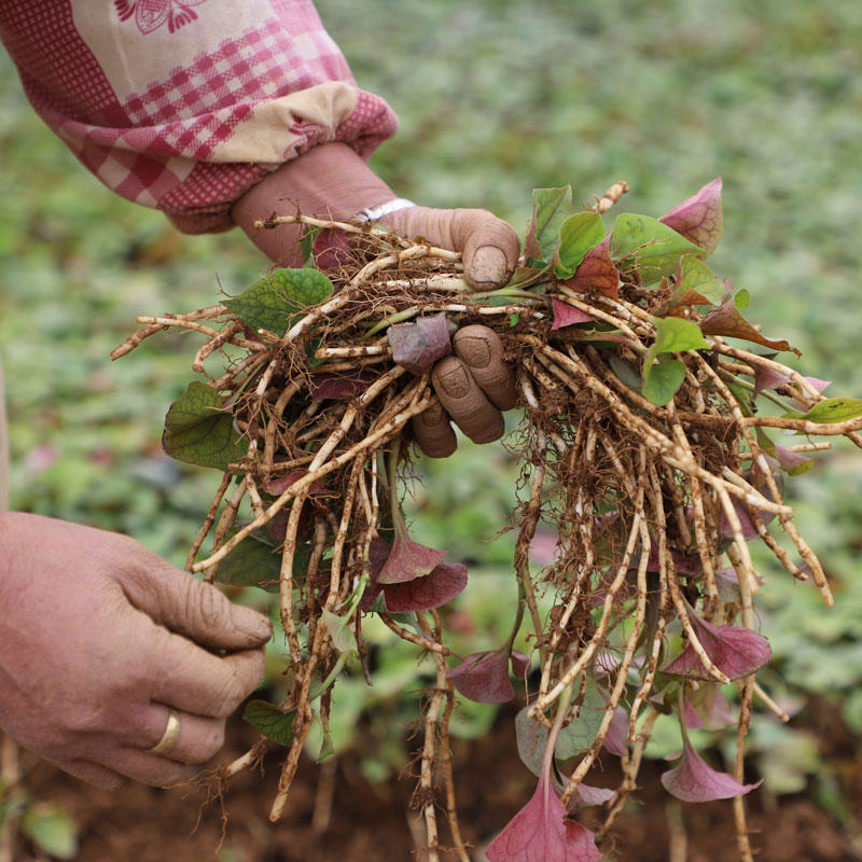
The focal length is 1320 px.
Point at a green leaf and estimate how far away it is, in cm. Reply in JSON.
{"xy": [280, 299], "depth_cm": 62.9}
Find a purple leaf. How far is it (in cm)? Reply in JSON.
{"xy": [722, 651], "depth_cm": 60.1}
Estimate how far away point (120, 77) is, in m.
0.72
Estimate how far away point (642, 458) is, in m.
0.61
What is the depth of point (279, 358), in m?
0.63
